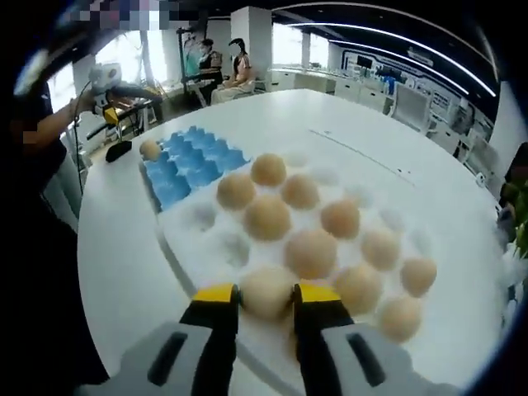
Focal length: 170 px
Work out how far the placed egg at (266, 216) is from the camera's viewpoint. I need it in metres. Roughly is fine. 0.16 m
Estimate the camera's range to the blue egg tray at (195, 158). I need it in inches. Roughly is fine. 10 in
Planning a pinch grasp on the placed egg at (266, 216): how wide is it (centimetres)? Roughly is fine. 4 cm
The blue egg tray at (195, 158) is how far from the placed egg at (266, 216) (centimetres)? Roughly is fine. 18 cm
